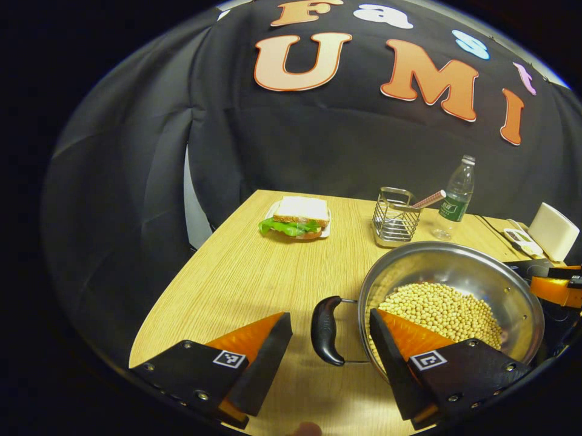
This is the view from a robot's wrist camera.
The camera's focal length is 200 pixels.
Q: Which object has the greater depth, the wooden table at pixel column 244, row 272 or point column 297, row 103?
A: Point column 297, row 103.
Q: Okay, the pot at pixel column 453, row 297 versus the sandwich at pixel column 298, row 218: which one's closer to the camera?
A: The pot.
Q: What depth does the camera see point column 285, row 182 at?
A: About 0.682 meters.
